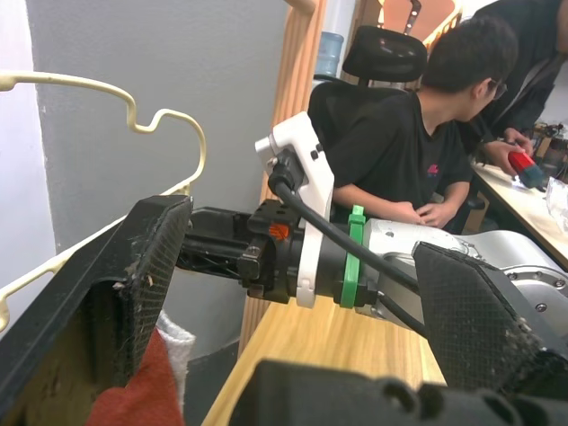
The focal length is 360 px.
Tell me how far into the scene the seated person @ <418, 143> sits, measured from the camera. (in cm) Digits only.
94.1
How much more distant from the viewpoint is the spot at <409, 140> than the spot at <132, 355> (cm)? Digits only.
83.9
Camera distance of the spot at <520, 303> (cm)? Digits only.
6.9
Distance, the spot at <520, 303> to the spot at <480, 334> (cm)? Digits only.
1.0
